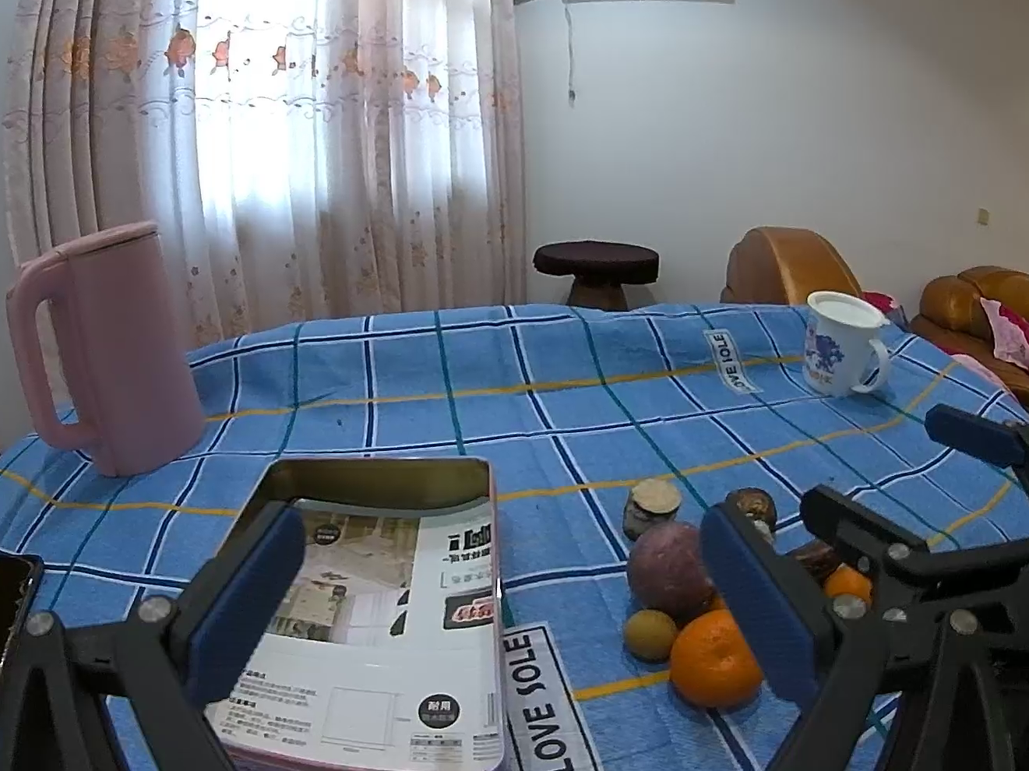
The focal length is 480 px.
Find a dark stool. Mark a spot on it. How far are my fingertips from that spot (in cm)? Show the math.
Where the fingertips would meet: pixel (499, 494), depth: about 13.1 cm
Dark stool: pixel (602, 268), depth: about 207.5 cm
Ahead = object depth - fingertip depth = 207.5 - 13.1 = 194.4 cm
Right of the fingertips: about 45.8 cm
Down from the fingertips: about -49.6 cm
Straight-line distance = sqrt(ahead^2 + right^2 + down^2) = sqrt(194.4^2 + 45.8^2 + (-49.6)^2) = 205.8 cm
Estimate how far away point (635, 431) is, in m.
0.400
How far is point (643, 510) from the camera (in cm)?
27.0
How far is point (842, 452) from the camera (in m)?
0.337
